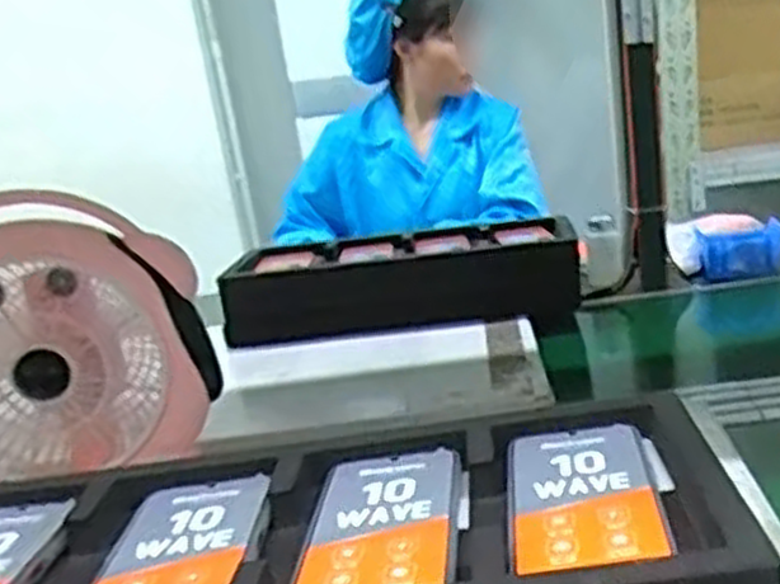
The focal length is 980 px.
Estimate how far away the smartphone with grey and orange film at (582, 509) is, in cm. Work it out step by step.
Endpoints: (507, 508), (658, 489)
Actual size ~ 8.3 cm
Size in the image = sqrt((658 - 507)**2 + (508 - 489)**2) = 152 px
Depth = focal length * actual size / size in the image = 980 * 8.3 / 152 = 53.5 cm
